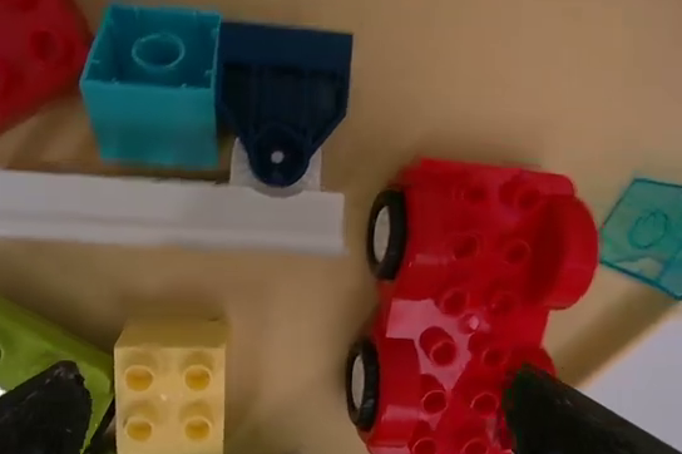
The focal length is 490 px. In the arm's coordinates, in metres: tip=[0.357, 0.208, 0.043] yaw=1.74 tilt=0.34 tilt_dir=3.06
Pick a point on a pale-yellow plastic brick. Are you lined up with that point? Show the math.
Pale-yellow plastic brick: at (169, 395)
Going straight down, the gripper lands at: (275, 290)
Offset right in the picture ≈ -0.033 m
Offset up in the picture ≈ -0.026 m
Picture right, in the arm's axes = (cos(yaw), sin(yaw)) = (cos(1.74), sin(1.74)) = (-0.168, 0.986)
Picture up, in the arm's axes = (-sin(yaw), cos(yaw)) = (-0.986, -0.168)
Move = offset right * picture right + offset up * picture up = -0.033 * (-0.168, 0.986) + (-0.026) * (-0.986, -0.168) = (0.031, -0.028) m
New position = tip + move = (0.357, 0.208) + (0.031, -0.028) = (0.388, 0.180) m
Length of the move = sqrt(0.031^2 + (-0.028)^2) = 0.042 m
Lined up (within 0.02 m)? 0.042 >= 0.02, so no
